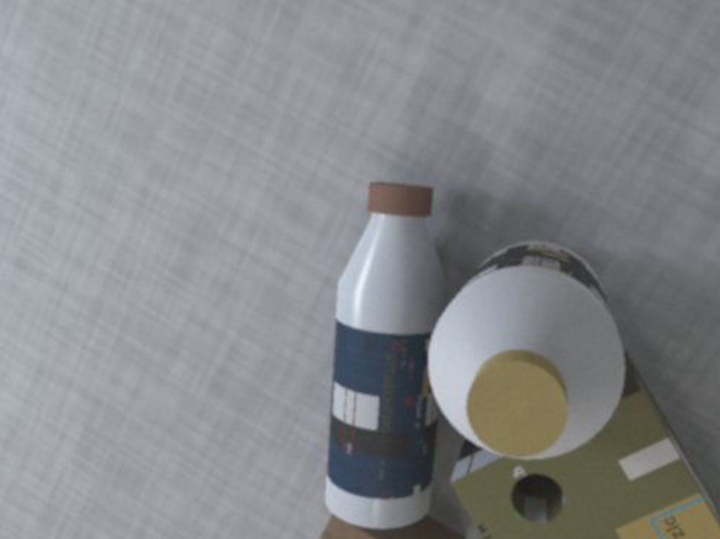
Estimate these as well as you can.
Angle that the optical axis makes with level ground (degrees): 71
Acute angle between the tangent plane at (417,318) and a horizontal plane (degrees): 39
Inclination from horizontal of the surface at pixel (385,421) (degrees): 14
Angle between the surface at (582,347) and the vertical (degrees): 38
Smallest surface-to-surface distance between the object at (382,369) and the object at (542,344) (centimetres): 0.5
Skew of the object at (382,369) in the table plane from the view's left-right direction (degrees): 86
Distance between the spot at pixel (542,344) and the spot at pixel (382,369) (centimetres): 10.5
